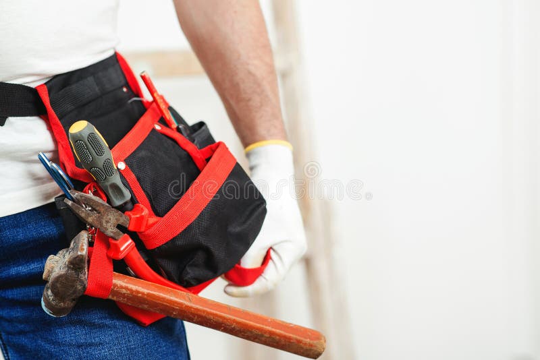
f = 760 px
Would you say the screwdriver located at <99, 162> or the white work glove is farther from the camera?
The more distant is the white work glove.
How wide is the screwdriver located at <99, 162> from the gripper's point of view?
Maybe 1.1 inches.
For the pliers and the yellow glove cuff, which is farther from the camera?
It's the yellow glove cuff.
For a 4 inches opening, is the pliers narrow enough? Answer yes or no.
Yes.
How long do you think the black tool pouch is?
Estimated 10.7 inches.
